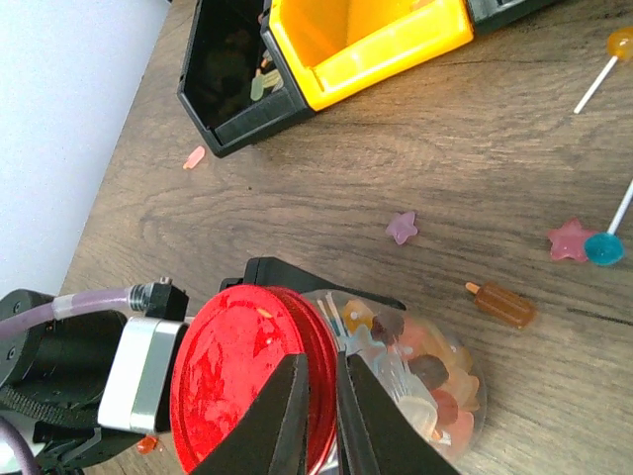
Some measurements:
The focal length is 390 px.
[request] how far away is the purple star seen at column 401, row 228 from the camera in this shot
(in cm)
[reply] 24.4
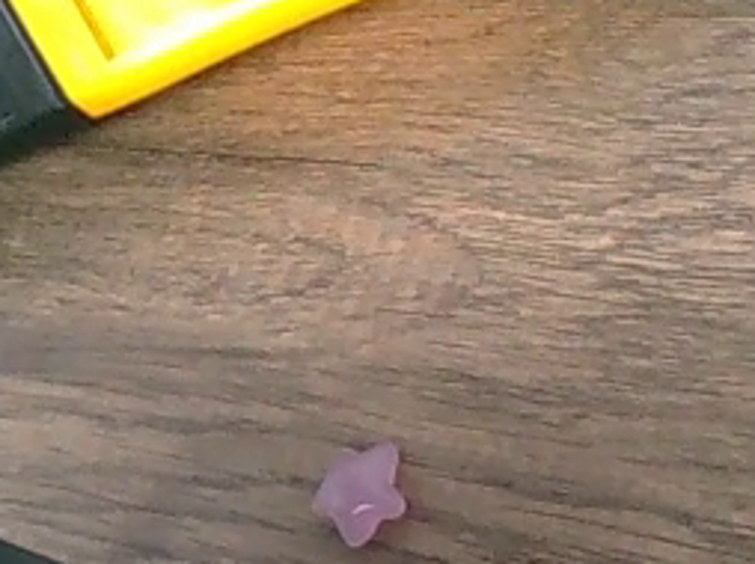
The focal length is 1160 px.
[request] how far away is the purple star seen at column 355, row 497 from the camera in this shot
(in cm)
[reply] 23.9
